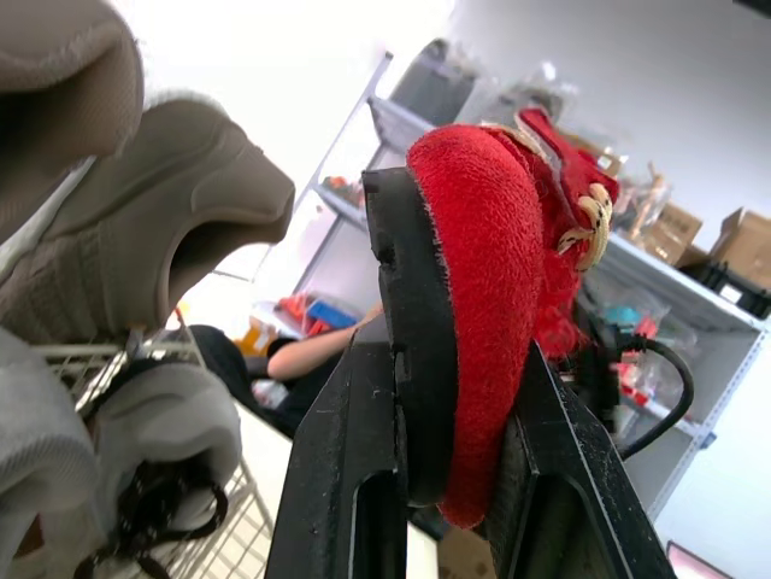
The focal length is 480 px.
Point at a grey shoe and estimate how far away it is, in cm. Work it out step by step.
Position in the image: (157, 214)
Edges: (79, 183), (184, 293)
Span in the image = √((184 − 79)² + (293 − 183)²) = 152 px
True span ≈ 6.2 cm
Depth = focal length × true span / span in the image = 480 × 6.2 / 152 = 19.6 cm
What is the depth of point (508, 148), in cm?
8.5
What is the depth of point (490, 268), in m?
0.064
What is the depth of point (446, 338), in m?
0.064
